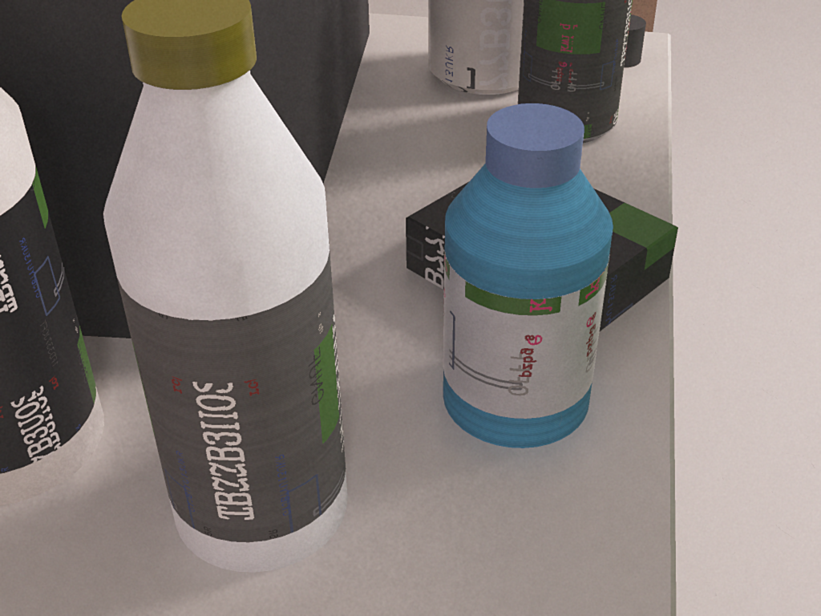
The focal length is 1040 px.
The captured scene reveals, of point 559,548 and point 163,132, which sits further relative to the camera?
point 559,548

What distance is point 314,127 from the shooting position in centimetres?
47.9

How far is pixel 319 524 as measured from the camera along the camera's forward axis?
13.00 inches

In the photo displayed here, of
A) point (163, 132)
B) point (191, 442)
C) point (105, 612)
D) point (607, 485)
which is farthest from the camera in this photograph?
point (607, 485)

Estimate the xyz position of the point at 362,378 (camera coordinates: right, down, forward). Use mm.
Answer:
(-18, 27, 400)

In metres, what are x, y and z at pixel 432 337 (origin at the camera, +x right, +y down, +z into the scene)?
(0.009, 0.012, 0.419)

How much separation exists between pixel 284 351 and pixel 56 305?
0.317 feet

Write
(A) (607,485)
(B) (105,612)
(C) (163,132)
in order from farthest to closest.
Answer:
1. (A) (607,485)
2. (B) (105,612)
3. (C) (163,132)

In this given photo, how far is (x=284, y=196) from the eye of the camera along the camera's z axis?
260 mm

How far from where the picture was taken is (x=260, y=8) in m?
0.365

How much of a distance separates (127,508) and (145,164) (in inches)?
5.76

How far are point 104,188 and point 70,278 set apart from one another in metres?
0.048

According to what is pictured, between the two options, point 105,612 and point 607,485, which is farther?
point 607,485

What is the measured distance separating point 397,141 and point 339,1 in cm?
7.7

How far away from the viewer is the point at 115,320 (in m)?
0.415

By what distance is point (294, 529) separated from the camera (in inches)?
12.71

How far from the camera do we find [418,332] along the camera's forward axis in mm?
421

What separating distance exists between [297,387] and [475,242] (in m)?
0.077

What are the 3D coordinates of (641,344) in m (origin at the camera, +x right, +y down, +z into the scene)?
(0.092, 0.015, 0.414)

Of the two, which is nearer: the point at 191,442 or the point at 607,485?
the point at 191,442

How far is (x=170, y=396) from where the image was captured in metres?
0.287

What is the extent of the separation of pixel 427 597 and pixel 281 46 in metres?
0.214

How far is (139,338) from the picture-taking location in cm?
28.1
